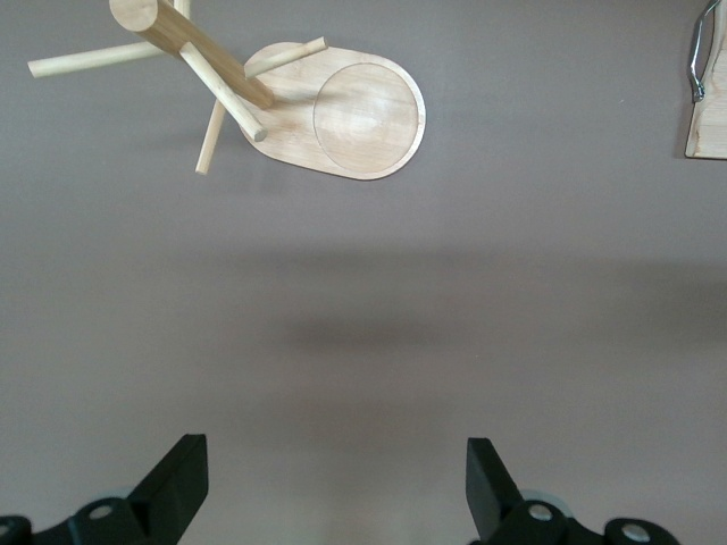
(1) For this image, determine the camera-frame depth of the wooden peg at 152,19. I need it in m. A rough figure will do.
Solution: 0.22
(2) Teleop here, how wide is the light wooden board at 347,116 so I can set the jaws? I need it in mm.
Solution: 169
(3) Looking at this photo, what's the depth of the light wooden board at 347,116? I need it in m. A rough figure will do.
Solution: 0.50
